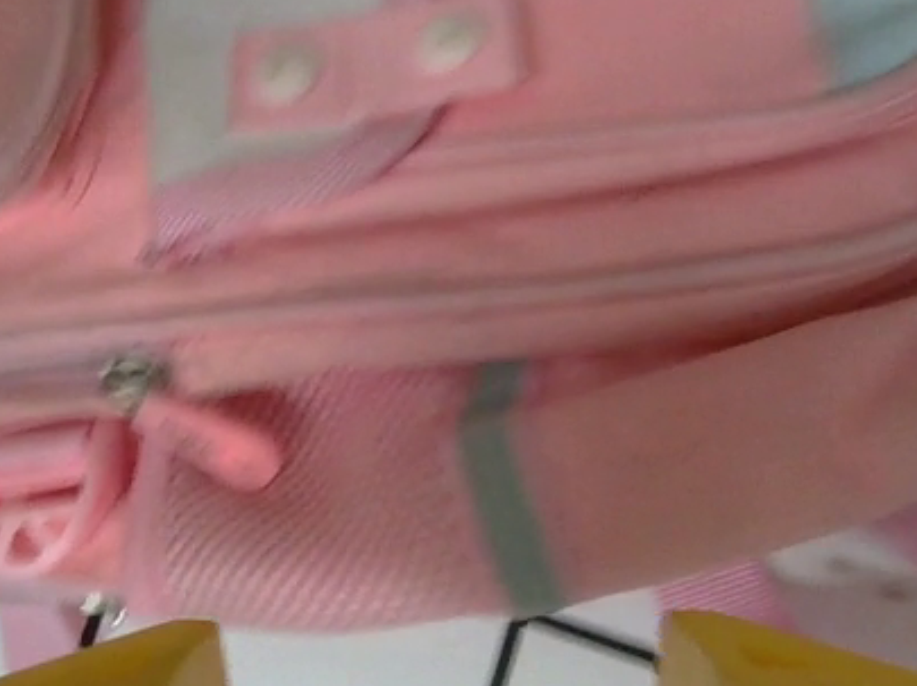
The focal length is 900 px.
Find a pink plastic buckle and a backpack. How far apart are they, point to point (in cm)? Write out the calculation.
Pink plastic buckle: at (39, 494), depth ~ 18.6 cm
Backpack: at (320, 202), depth ~ 16.8 cm
Gap across the image ~ 8.4 cm
Depth gap = 18.6 - 16.8 = 1.8 cm
Distance = sqrt(gap across the image**2 + depth gap**2) = sqrt(8.4**2 + 1.8**2) = 8.6 cm
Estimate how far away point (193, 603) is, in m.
0.173
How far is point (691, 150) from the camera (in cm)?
16.0
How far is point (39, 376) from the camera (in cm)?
18.6
